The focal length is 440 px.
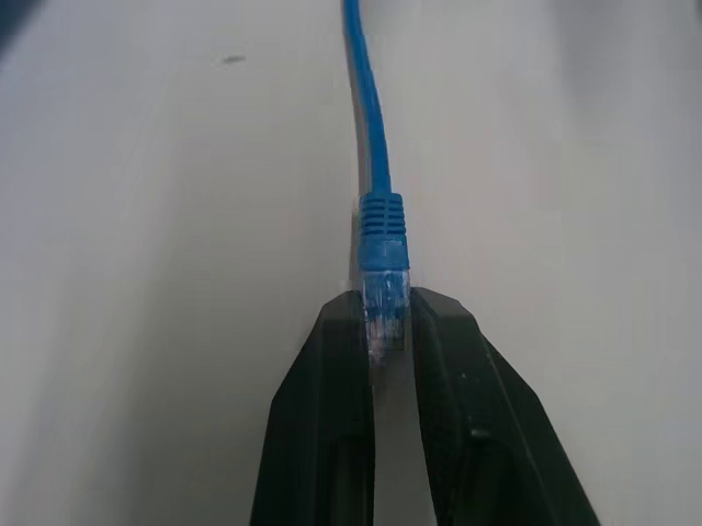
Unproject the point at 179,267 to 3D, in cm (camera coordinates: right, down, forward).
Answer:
(-4.4, 0.1, 11.1)

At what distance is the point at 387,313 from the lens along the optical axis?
94mm

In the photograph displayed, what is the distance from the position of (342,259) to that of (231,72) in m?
0.073

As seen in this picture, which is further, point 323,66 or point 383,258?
point 323,66

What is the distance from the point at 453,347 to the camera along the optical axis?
0.071 m

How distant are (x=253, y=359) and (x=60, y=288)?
0.055 metres

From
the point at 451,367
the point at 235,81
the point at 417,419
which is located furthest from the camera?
the point at 235,81

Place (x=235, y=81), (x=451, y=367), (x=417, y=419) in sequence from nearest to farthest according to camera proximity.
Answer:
(x=451, y=367) → (x=417, y=419) → (x=235, y=81)

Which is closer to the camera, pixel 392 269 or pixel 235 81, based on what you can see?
pixel 392 269

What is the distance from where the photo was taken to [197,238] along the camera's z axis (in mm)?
114

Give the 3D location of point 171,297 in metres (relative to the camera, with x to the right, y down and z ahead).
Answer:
(-0.045, 0.008, 0.109)

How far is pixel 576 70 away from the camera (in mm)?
141

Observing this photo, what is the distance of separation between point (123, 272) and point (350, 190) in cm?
6.3

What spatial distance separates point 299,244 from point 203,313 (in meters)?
0.030

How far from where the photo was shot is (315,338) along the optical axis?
76 millimetres

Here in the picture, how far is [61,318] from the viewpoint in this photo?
108 millimetres

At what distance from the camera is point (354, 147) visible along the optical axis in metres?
0.122

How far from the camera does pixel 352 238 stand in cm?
11.2

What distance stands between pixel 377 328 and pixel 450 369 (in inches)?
1.08

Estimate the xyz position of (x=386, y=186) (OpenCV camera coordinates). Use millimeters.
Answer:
(9, -19, 108)

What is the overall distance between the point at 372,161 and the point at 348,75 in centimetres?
3.7

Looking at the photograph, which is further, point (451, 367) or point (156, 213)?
point (156, 213)

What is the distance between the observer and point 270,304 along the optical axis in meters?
0.107
